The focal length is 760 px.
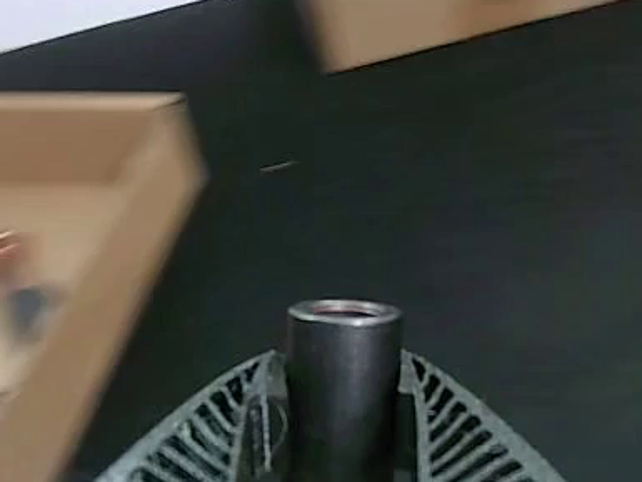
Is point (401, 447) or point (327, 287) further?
point (327, 287)

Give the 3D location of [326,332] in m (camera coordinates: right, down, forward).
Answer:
(0.001, 0.015, 0.125)

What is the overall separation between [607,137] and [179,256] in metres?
0.179

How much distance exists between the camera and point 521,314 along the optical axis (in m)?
0.249

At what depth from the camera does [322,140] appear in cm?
33.8

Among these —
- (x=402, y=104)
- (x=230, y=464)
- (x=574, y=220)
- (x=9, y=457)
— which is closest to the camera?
(x=230, y=464)

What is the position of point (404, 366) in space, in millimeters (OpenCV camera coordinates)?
(15, 23, 135)

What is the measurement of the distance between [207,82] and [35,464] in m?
0.223

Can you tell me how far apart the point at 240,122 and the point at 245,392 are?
0.252m

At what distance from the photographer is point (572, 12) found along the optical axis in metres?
0.372

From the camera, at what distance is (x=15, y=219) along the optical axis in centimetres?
32.8

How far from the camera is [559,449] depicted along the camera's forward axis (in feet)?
0.696

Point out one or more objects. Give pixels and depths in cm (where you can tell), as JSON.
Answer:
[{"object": "box", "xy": [34, 359]}, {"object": "dark sleeve", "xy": [341, 417], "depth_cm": 12.4}]

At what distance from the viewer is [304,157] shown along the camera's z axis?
33.2 centimetres

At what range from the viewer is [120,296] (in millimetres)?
263

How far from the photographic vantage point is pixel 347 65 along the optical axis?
36.6 centimetres

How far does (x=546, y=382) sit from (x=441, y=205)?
0.089 m

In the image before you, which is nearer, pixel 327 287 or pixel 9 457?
pixel 9 457
